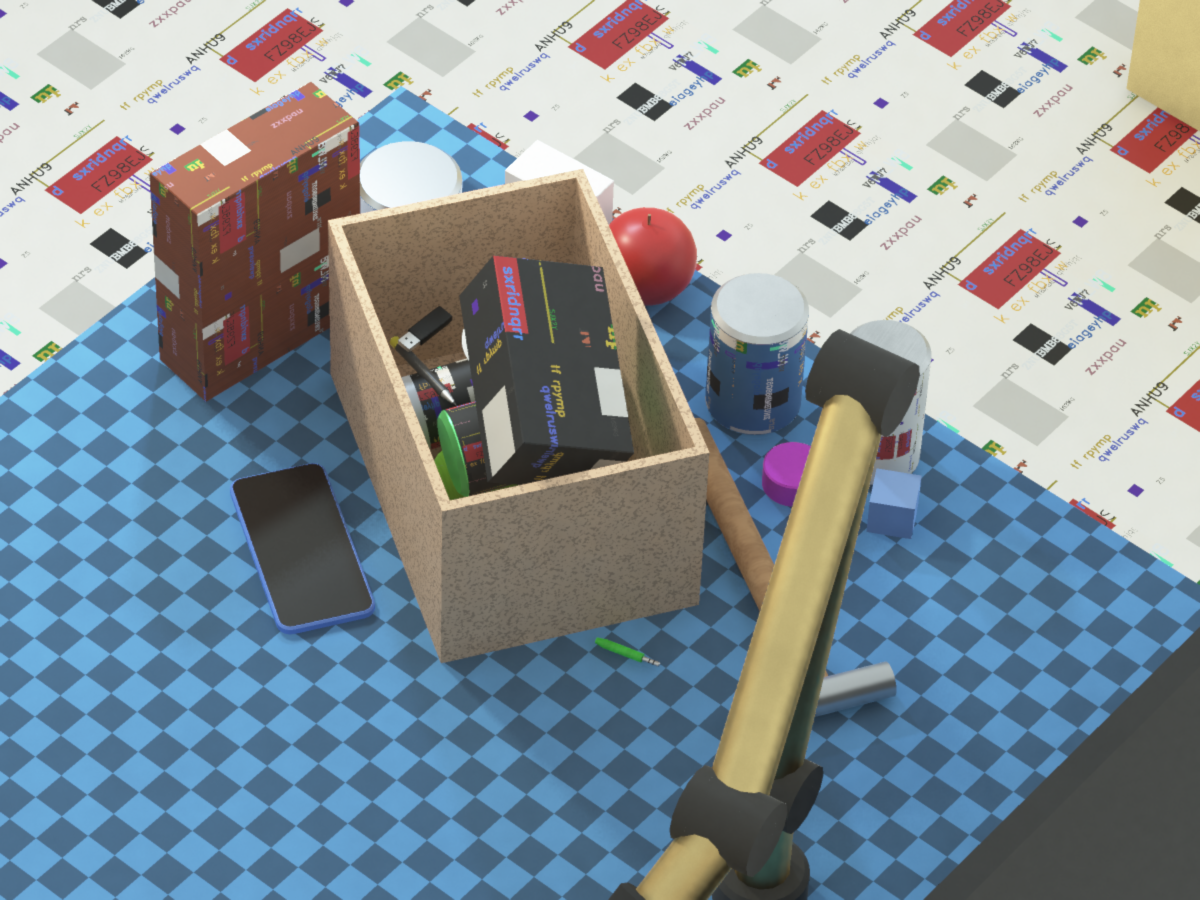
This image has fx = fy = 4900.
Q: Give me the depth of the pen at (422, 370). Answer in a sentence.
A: From the viewpoint of this photo, the pen at (422, 370) is 12.0 ft away.
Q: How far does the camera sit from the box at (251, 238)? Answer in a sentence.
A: In this image, the depth of the box at (251, 238) is roughly 12.1 ft.
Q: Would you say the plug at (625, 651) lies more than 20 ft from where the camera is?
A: No
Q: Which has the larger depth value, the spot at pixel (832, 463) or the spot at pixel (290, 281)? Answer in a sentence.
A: As for the spot at pixel (832, 463) and the spot at pixel (290, 281), the farther away is the spot at pixel (290, 281).
